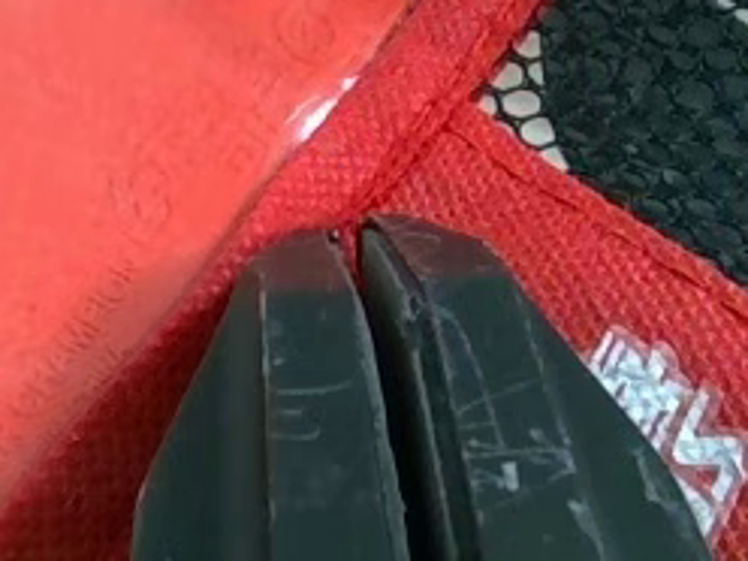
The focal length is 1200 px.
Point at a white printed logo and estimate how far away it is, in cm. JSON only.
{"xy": [707, 456], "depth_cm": 10.0}
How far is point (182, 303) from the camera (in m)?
0.106
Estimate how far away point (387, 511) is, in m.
0.064
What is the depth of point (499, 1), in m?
0.130
